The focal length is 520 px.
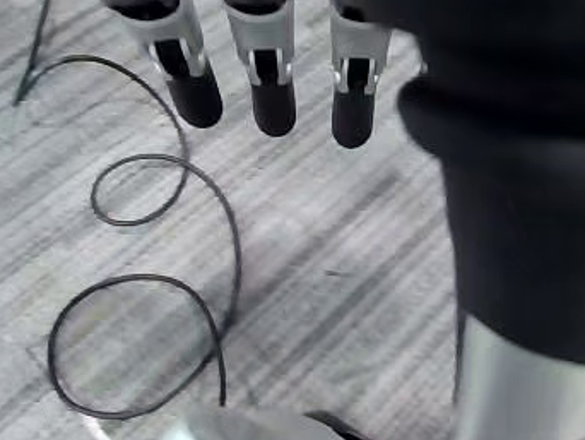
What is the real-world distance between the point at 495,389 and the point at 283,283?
47.9 centimetres

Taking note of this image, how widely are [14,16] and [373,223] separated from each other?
0.499m

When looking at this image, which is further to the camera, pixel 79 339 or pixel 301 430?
pixel 79 339

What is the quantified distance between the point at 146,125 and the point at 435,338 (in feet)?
1.264

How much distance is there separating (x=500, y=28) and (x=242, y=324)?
0.497 metres

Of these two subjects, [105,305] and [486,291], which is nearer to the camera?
[486,291]

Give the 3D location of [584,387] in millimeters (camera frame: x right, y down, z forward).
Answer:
(34, 20, 57)

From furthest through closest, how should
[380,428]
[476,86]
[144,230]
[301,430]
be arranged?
[144,230], [380,428], [301,430], [476,86]

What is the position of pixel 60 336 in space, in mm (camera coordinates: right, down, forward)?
(-216, 110, 516)

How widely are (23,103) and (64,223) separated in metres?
0.161

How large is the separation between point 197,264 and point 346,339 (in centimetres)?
17.0

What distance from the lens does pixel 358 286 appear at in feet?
1.732

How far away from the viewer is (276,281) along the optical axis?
54.0 centimetres

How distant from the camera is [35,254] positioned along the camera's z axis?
1.771ft

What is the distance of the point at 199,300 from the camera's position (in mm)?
531

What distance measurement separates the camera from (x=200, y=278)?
21.21 inches

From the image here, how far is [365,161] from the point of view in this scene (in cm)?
59.4

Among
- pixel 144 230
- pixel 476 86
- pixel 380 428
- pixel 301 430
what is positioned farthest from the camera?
pixel 144 230

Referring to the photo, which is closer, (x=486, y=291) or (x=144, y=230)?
(x=486, y=291)

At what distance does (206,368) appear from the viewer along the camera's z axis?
0.505 metres

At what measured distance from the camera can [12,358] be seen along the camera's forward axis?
51.0 cm

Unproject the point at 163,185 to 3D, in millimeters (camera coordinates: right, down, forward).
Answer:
(-137, -36, 573)

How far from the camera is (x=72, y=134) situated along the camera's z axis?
59.5 centimetres
